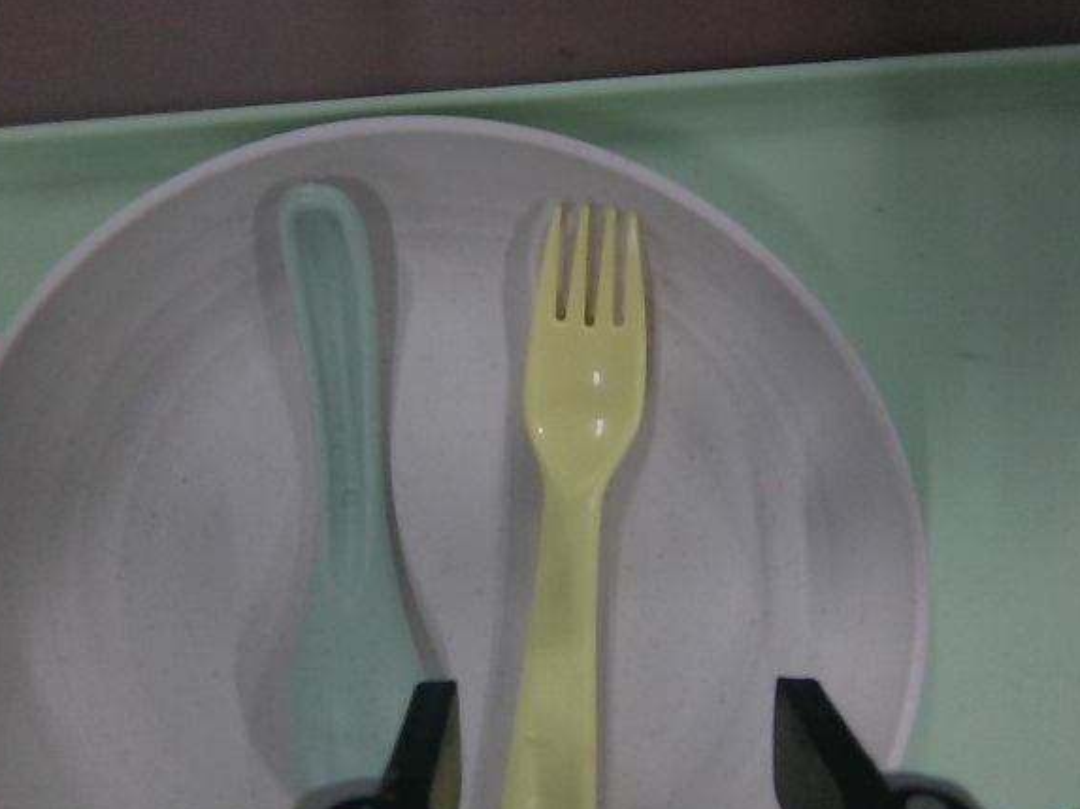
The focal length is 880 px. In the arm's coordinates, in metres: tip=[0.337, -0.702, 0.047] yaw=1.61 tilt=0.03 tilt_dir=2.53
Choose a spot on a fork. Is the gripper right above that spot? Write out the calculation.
Fork: pixel (587, 363)
Spot straight below the gripper: (602, 662)
Gap right in the picture ≈ -0.001 m
Gap up in the picture ≈ 0.067 m
Picture right, in the arm's axes = (cos(yaw), sin(yaw)) = (cos(1.61), sin(1.61)) = (-0.039, 0.999)
Picture up, in the arm's axes = (-sin(yaw), cos(yaw)) = (-0.999, -0.039)
Move = gap right × picture right + gap up × picture up = -0.001 × (-0.039, 0.999) + 0.067 × (-0.999, -0.039) = (-0.067, -0.004) m
Goal = tip + move = (0.337, -0.702) + (-0.067, -0.004) = (0.270, -0.706) m
Distance to move = √((-0.067)² + (-0.004)²) = 0.067 m
Lined up (within 0.02 m)? 0.067 ≥ 0.02, so no
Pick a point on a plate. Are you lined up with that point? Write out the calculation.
Plate: pixel (129, 525)
Spot straight below the gripper: (602, 662)
Gap right in the picture ≈ -0.103 m
Gap up in the picture ≈ 0.034 m
Picture right, in the arm's axes = (cos(yaw), sin(yaw)) = (cos(1.61), sin(1.61)) = (-0.039, 0.999)
Picture up, in the arm's axes = (-sin(yaw), cos(yaw)) = (-0.999, -0.039)
Move = gap right × picture right + gap up × picture up = -0.103 × (-0.039, 0.999) + 0.034 × (-0.999, -0.039) = (-0.030, -0.104) m
Goal = tip + move = (0.337, -0.702) + (-0.030, -0.104) = (0.307, -0.806) m
Distance to move = √((-0.030)² + (-0.104)²) = 0.108 m
Lined up (within 0.02 m)? 0.108 ≥ 0.02, so no
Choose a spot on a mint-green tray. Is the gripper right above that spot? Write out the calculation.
Mint-green tray: pixel (954, 198)
Spot straight below the gripper: (602, 662)
Gap right in the picture ≈ 0.080 m
Gap up in the picture ≈ 0.100 m
Picture right, in the arm's axes = (cos(yaw), sin(yaw)) = (cos(1.61), sin(1.61)) = (-0.039, 0.999)
Picture up, in the arm's axes = (-sin(yaw), cos(yaw)) = (-0.999, -0.039)
Move = gap right × picture right + gap up × picture up = 0.080 × (-0.039, 0.999) + 0.100 × (-0.999, -0.039) = (-0.103, 0.076) m
Goal = tip + move = (0.337, -0.702) + (-0.103, 0.076) = (0.234, -0.626) m
Distance to move = √((-0.103)² + 0.076²) = 0.128 m
Lined up (within 0.02 m)? 0.128 ≥ 0.02, so no
